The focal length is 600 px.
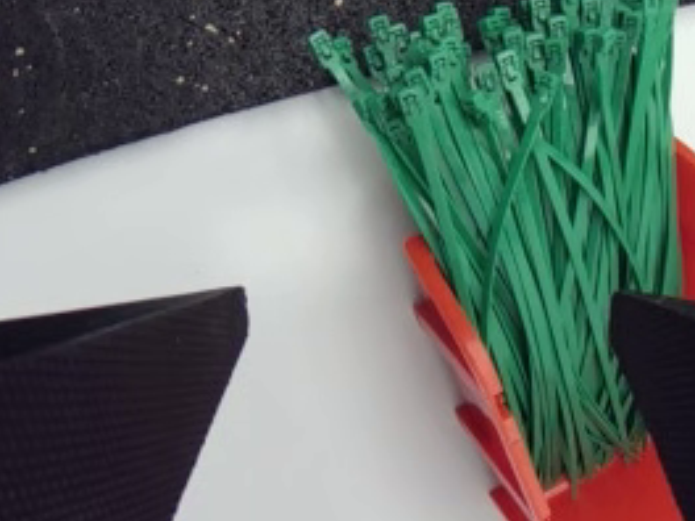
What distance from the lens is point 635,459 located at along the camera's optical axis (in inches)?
13.41

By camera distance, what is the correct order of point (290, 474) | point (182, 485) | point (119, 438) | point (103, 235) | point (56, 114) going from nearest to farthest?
point (119, 438) < point (182, 485) < point (56, 114) < point (103, 235) < point (290, 474)

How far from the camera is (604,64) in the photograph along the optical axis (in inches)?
8.36

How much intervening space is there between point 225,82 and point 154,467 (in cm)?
22.1

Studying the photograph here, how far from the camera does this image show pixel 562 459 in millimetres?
324

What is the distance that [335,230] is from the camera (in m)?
0.310

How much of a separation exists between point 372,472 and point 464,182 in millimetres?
202

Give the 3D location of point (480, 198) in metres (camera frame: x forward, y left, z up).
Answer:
(0.229, -0.052, 0.024)

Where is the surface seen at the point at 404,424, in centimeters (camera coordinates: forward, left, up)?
(34.2, -3.1, -9.7)

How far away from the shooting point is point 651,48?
21.3 cm

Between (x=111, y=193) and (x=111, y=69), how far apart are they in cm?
6.2

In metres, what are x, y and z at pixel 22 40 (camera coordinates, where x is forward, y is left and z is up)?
(0.258, 0.170, 0.101)

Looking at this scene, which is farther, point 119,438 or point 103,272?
point 103,272

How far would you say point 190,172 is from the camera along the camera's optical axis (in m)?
0.292

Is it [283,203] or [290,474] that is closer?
[283,203]

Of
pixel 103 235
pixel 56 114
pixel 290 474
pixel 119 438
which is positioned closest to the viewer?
pixel 119 438

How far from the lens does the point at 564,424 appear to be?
0.297 m

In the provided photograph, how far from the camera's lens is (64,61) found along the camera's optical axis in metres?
0.264

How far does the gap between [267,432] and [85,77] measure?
0.211 m

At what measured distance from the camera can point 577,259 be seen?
0.245 metres

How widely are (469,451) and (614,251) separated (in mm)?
166

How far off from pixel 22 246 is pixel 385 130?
20.7 centimetres

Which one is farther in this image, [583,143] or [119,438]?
[583,143]
